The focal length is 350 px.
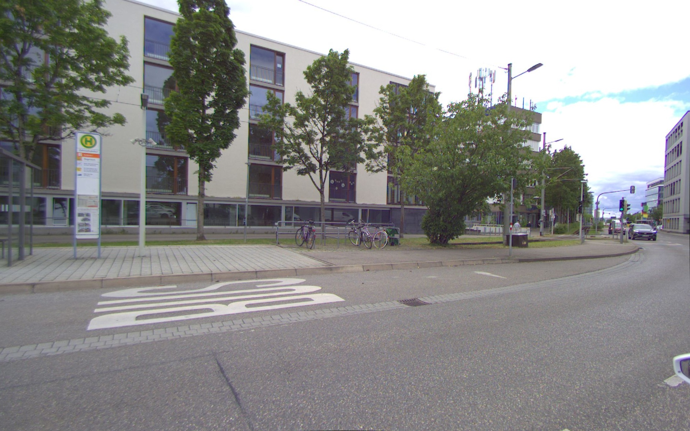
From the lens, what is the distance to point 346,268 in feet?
31.4

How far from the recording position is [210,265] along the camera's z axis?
27.3ft

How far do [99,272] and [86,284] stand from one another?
53 cm

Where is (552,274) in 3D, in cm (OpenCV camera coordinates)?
(602, 158, 1038)

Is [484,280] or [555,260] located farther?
[555,260]

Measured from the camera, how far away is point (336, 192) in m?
32.1

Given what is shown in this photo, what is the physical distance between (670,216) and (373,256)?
3389 inches

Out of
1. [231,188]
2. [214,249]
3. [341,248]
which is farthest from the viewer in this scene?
[231,188]

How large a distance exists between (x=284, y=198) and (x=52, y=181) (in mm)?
14178

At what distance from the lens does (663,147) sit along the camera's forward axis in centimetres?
7863

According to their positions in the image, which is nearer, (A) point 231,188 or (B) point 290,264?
(B) point 290,264

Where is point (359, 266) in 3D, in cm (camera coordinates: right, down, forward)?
(34, 128, 976)

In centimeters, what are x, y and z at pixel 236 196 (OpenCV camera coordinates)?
(-737, -139, 2346)

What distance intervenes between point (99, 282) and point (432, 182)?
11.2m

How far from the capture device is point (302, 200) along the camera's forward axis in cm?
2585

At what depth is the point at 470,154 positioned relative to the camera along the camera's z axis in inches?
537

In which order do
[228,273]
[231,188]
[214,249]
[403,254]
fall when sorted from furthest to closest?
[231,188] → [403,254] → [214,249] → [228,273]

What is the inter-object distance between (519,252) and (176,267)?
41.5ft

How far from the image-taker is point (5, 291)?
19.9 feet

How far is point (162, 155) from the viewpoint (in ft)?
79.2

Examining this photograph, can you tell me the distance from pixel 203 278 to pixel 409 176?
8.58m

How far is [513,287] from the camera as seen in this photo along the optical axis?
8.10 metres

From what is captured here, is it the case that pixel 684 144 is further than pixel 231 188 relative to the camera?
Yes
